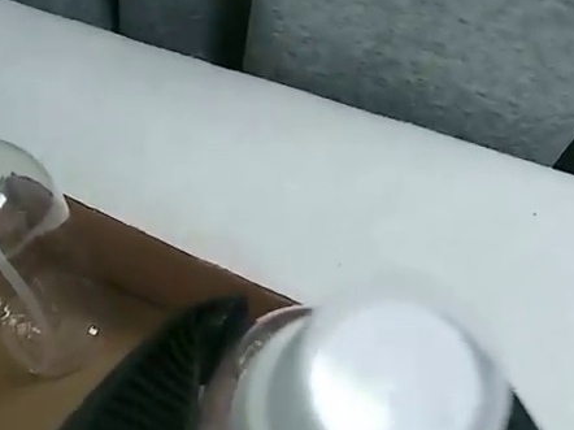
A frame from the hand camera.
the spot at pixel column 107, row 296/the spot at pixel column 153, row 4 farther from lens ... the spot at pixel column 153, row 4
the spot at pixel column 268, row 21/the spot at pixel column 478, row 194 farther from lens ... the spot at pixel column 268, row 21
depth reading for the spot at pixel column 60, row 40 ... 329 millimeters
